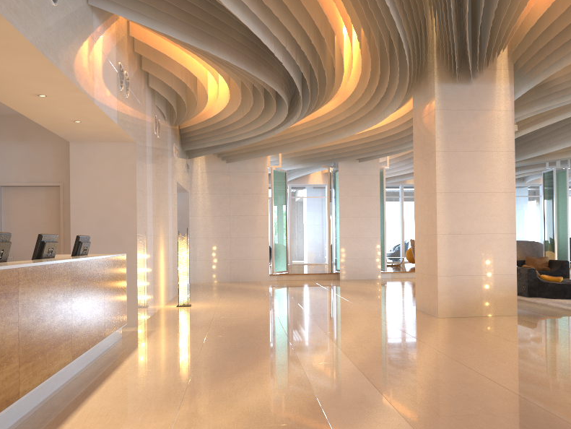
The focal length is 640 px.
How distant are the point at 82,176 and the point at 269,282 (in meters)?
10.1

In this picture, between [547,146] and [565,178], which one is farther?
[565,178]

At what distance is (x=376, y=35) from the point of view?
847 cm

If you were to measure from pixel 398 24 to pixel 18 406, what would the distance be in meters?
5.33

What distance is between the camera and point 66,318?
215 inches

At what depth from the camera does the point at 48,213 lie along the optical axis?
941cm

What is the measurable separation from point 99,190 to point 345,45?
5279 millimetres

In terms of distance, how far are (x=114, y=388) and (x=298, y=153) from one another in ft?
48.1

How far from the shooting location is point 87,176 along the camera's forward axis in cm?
918

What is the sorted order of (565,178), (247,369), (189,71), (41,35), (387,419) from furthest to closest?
1. (565,178)
2. (189,71)
3. (247,369)
4. (41,35)
5. (387,419)

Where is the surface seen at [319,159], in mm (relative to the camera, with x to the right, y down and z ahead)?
(1028, -1639, 19325)

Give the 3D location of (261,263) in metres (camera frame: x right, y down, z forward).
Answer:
(-0.70, 1.47, 19.10)

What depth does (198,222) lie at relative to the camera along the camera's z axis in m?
19.0

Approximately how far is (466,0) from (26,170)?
6.35 metres

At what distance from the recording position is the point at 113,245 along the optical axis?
9157 mm

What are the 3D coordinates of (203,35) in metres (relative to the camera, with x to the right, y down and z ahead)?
(-0.97, -2.14, 7.80)

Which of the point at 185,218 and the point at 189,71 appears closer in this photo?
the point at 189,71

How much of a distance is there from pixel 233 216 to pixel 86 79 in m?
12.8

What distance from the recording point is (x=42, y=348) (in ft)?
15.8

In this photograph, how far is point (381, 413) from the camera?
14.0 feet

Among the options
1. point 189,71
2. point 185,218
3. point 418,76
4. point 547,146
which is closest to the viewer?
point 418,76

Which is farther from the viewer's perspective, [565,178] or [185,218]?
[565,178]

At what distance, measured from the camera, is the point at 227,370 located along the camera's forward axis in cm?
587
